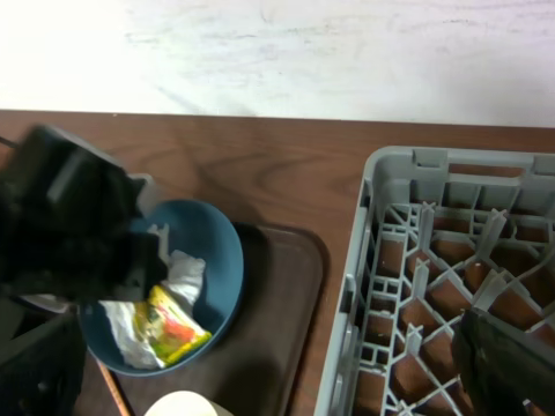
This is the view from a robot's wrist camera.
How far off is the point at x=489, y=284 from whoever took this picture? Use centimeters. 33.8 cm
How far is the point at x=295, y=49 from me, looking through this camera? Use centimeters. 43.9 cm
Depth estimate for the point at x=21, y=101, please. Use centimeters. 73.3 cm
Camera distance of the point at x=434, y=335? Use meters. 0.345 m
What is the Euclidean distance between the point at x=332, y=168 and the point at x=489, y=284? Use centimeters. 22.3 cm
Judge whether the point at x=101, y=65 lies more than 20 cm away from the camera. yep
